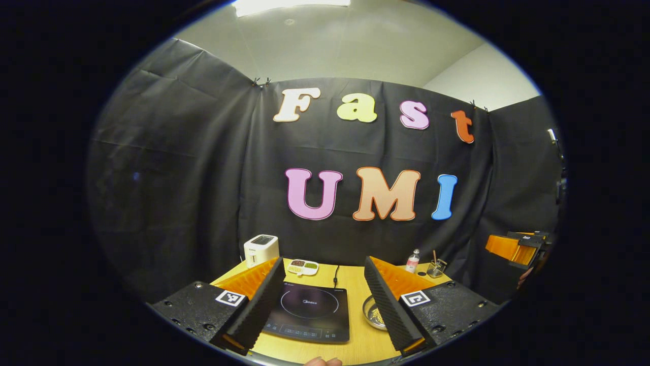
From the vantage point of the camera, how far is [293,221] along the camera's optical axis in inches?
34.23

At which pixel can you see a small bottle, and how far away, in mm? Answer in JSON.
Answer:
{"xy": [413, 261], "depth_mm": 655}

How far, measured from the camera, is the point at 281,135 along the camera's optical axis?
89.7 centimetres

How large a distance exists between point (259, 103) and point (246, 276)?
1190 millimetres

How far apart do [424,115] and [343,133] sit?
0.550m

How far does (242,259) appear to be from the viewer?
0.841 meters

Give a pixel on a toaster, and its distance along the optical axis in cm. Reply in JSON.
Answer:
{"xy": [261, 249], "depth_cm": 63.9}

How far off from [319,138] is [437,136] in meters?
0.724

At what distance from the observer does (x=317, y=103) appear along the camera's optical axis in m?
0.883

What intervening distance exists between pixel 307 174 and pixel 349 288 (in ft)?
2.248

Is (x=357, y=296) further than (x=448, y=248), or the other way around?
(x=448, y=248)

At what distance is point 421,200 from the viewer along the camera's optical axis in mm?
797

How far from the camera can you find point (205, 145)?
2.198 ft

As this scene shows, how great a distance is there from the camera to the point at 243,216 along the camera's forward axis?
2.903ft

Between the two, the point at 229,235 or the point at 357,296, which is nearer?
the point at 357,296

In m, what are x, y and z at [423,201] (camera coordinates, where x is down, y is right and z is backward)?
(0.090, 0.553, -0.796)

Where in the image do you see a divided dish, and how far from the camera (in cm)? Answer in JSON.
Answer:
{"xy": [302, 267], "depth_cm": 76.0}

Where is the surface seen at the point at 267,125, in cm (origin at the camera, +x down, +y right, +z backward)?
(-44.1, -36.5, -91.2)

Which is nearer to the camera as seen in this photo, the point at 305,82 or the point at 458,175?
the point at 458,175

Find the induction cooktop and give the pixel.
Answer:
(310, 312)

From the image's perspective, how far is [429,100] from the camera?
0.771m
